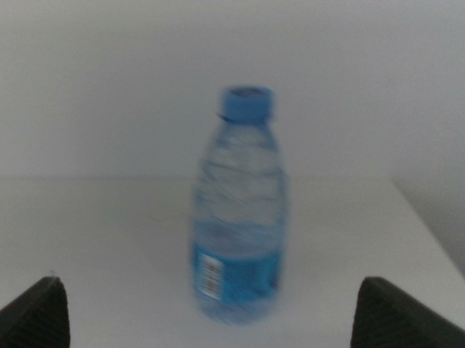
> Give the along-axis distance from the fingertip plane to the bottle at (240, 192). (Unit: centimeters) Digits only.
17.3
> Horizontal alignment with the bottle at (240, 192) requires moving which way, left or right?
right
